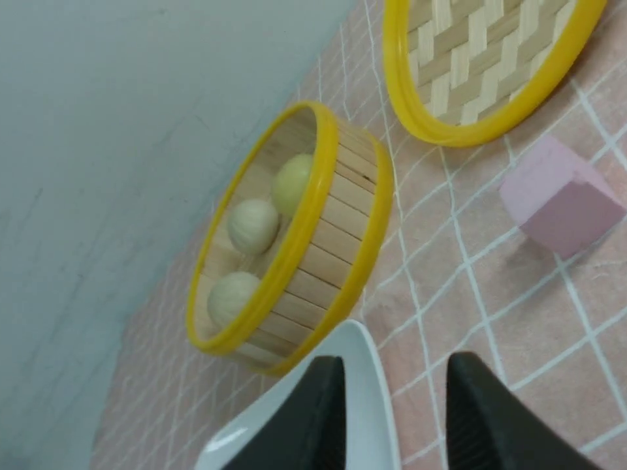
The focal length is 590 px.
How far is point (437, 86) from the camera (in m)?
0.439
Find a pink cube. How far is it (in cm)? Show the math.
Position in the image: (563, 206)
Endpoints: (520, 161), (597, 238)
Apparent span = sqrt((597 - 520)**2 + (238 - 161)**2) = 109 px
Real span ~ 4.9 cm
Depth = focal length * real span / apparent span = 590 * 4.9 / 109 = 26.5 cm
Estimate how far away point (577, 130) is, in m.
0.308
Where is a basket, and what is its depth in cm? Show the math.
Position in the image: (314, 266)
Endpoints: (237, 359), (348, 124)
Apparent span = sqrt((348 - 237)**2 + (359 - 124)**2) = 260 px
Real span ~ 20.3 cm
Depth = focal length * real span / apparent span = 590 * 20.3 / 260 = 46.1 cm
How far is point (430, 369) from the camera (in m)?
0.333
